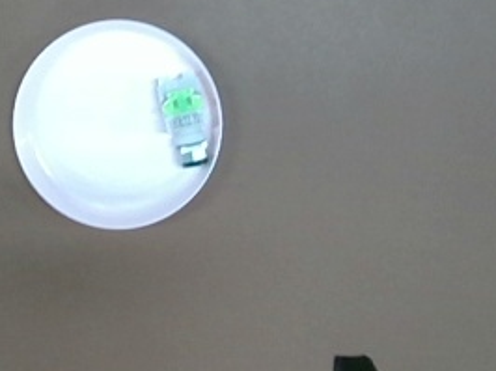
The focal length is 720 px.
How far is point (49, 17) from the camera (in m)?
0.651
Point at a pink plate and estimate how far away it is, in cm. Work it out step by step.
Location: (99, 148)
Endpoints: (44, 50), (191, 198)
Size in pixels = sqrt((191 - 44)^2 + (198 - 50)^2) = 209 px
Physical size: about 18.5 cm
Distance from the camera = focal length * physical size / size in pixels = 720 * 18.5 / 209 = 63.7 cm
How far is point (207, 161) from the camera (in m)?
0.640
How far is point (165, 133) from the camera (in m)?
0.647
